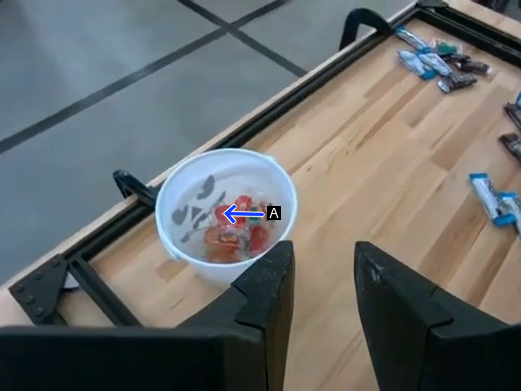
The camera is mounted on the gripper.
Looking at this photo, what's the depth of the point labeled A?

The depth is 44.0 cm.

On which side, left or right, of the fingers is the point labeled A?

Left for the point labeled A.

